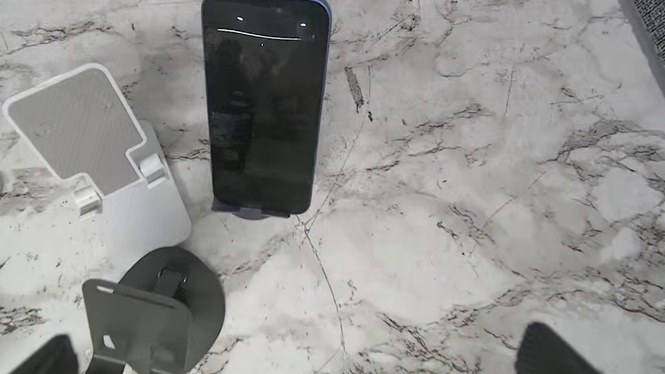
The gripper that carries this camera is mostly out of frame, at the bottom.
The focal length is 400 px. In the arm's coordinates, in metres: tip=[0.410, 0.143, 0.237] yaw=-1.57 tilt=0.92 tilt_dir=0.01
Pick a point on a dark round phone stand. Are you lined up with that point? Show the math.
Dark round phone stand: at (157, 316)
Where the gripper would land if it went straight down: (272, 344)
Offset right in the picture ≈ -0.059 m
Offset up in the picture ≈ 0.014 m
Picture right, in the arm's axes = (cos(yaw), sin(yaw)) = (cos(-1.57), sin(-1.57)) = (0.001, -1.000)
Picture up, in the arm's axes = (-sin(yaw), cos(yaw)) = (1.000, 0.001)
Move = offset right × picture right + offset up × picture up = -0.059 × (0.001, -1.000) + 0.014 × (1.000, 0.001) = (0.014, 0.059) m
Goal = tip + move = (0.410, 0.143) + (0.014, 0.059) = (0.424, 0.202) m
Length of the move = √(0.014² + 0.059²) = 0.061 m
Lined up (within 0.02 m)? 0.061 ≥ 0.02, so no
